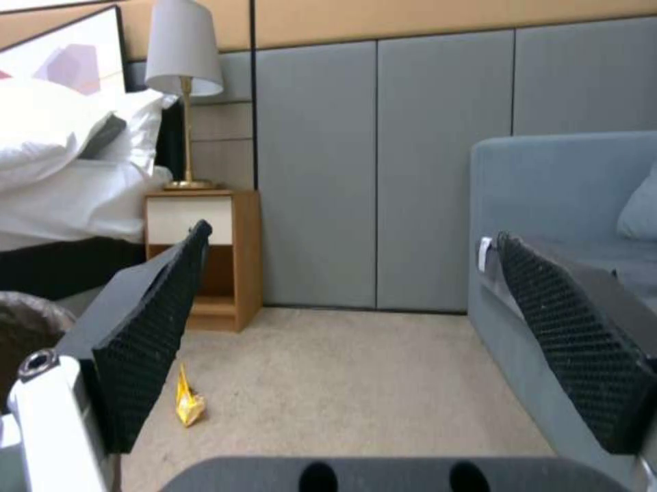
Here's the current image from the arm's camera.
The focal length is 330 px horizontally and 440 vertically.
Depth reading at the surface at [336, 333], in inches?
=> 52.1
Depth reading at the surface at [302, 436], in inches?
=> 30.0
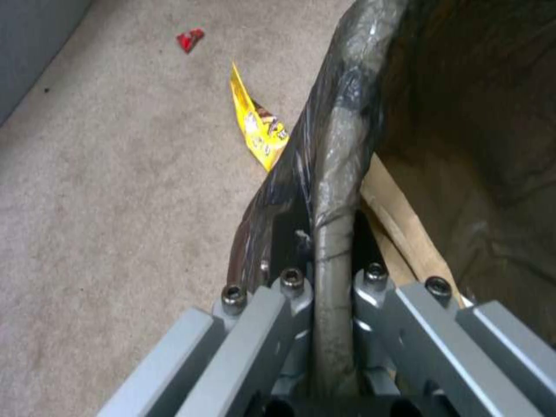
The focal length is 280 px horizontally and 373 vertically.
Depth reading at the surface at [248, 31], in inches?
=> 27.9
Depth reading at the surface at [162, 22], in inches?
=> 28.4
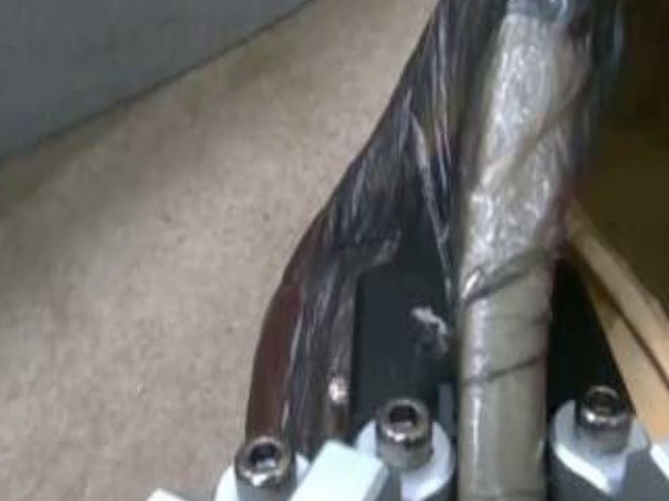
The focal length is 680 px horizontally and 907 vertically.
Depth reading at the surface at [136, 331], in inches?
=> 17.7
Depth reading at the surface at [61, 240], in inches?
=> 19.1
